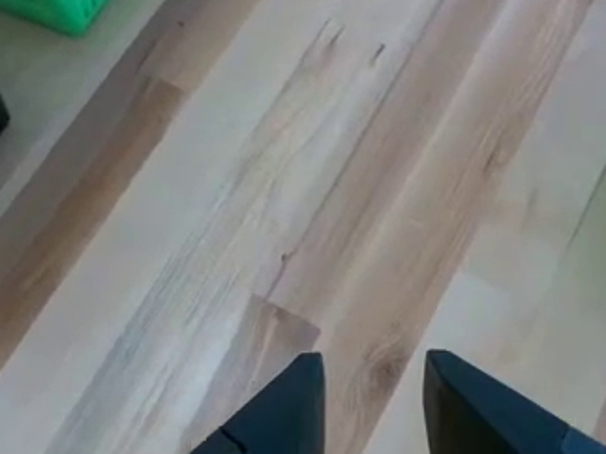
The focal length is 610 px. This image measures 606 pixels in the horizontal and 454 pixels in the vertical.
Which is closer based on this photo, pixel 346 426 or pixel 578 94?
pixel 346 426

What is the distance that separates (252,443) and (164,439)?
0.231 m

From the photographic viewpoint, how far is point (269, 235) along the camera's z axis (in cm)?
31.5

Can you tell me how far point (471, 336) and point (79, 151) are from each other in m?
0.233

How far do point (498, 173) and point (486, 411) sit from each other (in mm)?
259

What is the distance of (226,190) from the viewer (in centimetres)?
32.7

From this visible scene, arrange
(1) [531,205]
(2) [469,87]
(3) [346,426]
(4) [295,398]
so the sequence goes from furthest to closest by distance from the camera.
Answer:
1. (2) [469,87]
2. (1) [531,205]
3. (3) [346,426]
4. (4) [295,398]

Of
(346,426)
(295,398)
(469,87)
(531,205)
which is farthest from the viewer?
(469,87)

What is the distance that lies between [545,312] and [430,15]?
7.22 inches

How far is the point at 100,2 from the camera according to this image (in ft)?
1.049

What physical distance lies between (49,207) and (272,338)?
14.3 cm

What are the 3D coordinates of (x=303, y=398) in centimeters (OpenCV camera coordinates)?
(0.0, 2.4, 8.4)

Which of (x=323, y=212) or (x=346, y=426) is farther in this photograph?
(x=323, y=212)

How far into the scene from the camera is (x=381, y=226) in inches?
12.30

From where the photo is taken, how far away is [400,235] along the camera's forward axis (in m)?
0.309

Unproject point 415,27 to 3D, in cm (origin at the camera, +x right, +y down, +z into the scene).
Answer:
(6.5, -11.4, 35.8)

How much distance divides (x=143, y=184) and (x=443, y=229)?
0.161 meters

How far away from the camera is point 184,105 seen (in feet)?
1.146

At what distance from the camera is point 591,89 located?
1.094 feet

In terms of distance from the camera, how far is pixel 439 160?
32.4 cm

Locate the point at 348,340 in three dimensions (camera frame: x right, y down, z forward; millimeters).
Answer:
(22, 55, 291)

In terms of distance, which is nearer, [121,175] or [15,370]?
[15,370]

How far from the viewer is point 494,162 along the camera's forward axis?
32.1cm
